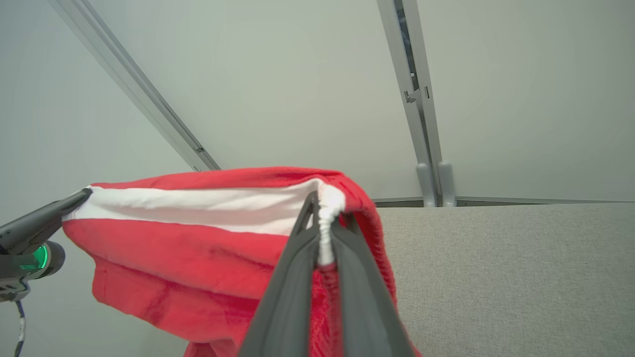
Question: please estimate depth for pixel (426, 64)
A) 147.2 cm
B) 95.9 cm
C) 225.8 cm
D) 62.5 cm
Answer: D) 62.5 cm

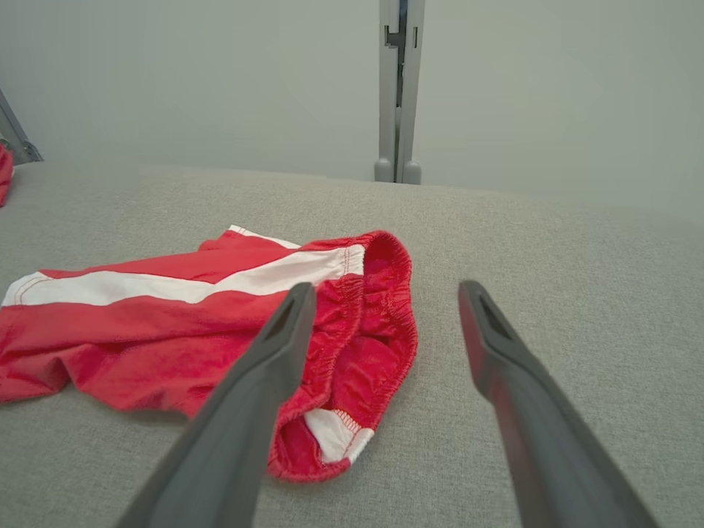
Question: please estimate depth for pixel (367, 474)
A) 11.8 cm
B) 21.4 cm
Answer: B) 21.4 cm

